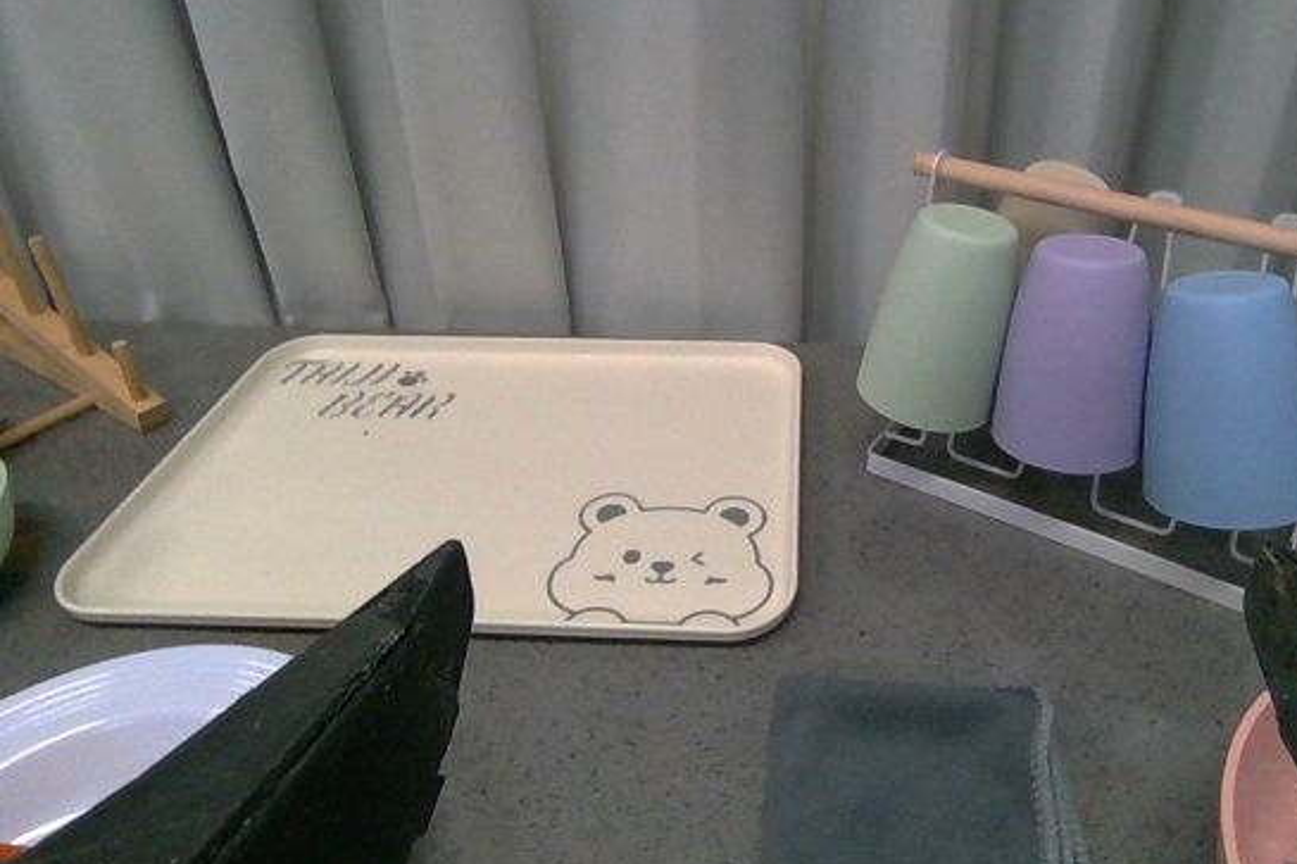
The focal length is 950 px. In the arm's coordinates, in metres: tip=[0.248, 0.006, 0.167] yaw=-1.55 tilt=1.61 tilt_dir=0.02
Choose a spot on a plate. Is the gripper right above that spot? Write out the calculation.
Plate: at (82, 734)
Where the gripper would land: below the picture
Offset right in the picture ≈ -0.293 m
Offset up in the picture ≈ 0.191 m
Picture right, in the arm's axes = (cos(yaw), sin(yaw)) = (cos(-1.55), sin(-1.55)) = (0.021, -1.000)
Picture up, in the arm's axes = (-sin(yaw), cos(yaw)) = (1.000, 0.021)
Move = offset right × picture right + offset up × picture up = -0.293 × (0.021, -1.000) + 0.191 × (1.000, 0.021) = (0.185, 0.297) m
Target = tip + move = (0.248, 0.006) + (0.185, 0.297) = (0.433, 0.303) m
Distance to move = √(0.185² + 0.297²) = 0.350 m
Lined up (within 0.02 m)? 0.350 ≥ 0.02, so no
